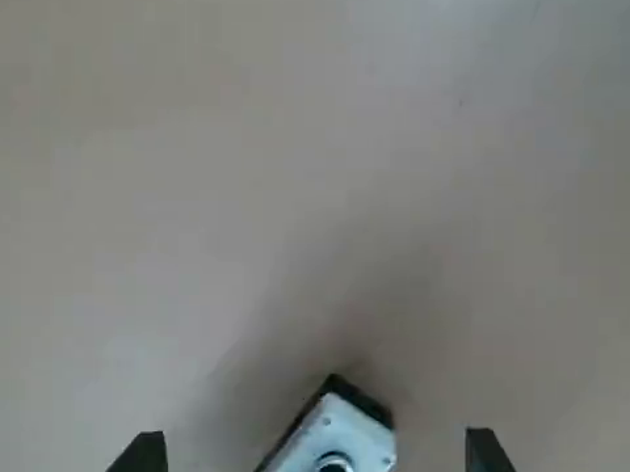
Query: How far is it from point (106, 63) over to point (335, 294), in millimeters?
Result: 260 millimetres
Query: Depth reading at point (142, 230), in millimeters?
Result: 439 millimetres
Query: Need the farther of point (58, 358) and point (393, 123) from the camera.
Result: point (58, 358)
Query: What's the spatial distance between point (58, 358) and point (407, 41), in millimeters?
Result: 409 millimetres
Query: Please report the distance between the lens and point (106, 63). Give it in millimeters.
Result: 417 millimetres
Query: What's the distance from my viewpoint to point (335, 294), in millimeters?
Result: 429 millimetres
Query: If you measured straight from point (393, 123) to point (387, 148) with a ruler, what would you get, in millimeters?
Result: 20 millimetres
